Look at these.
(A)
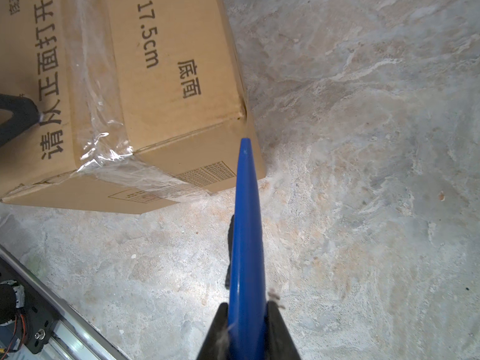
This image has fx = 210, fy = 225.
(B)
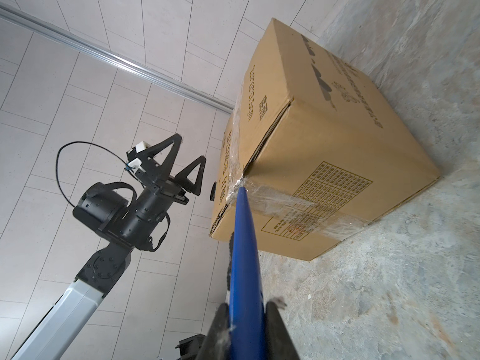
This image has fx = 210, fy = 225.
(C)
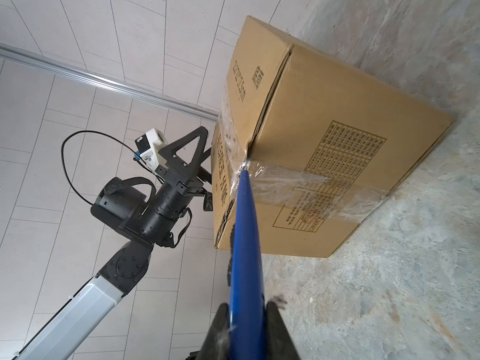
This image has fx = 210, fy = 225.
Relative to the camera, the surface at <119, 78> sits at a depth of 31 inches.
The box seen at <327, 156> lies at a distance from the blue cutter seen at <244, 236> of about 5 inches.
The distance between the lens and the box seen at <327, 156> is 8 inches.
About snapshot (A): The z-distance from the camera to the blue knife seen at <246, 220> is 4 inches.
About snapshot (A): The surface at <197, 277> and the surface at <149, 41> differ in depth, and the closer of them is the surface at <149, 41>.
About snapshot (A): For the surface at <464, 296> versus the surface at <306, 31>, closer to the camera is the surface at <464, 296>.
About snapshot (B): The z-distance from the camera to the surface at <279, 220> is 10 inches.
